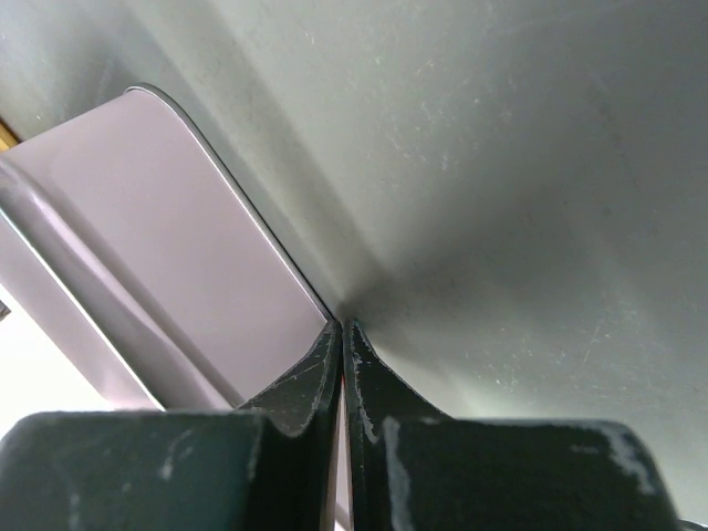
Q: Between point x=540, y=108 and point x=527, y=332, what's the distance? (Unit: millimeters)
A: approx 51 mm
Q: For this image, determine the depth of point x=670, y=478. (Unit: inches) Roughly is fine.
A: That's 4 in.
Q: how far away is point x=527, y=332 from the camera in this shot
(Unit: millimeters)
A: Estimated at 95 mm.
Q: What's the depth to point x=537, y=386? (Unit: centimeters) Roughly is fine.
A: Point x=537, y=386 sits about 11 cm away.
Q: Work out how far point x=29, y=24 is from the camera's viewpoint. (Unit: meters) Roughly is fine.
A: Maybe 0.15 m.
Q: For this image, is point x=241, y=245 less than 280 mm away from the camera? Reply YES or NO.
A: YES
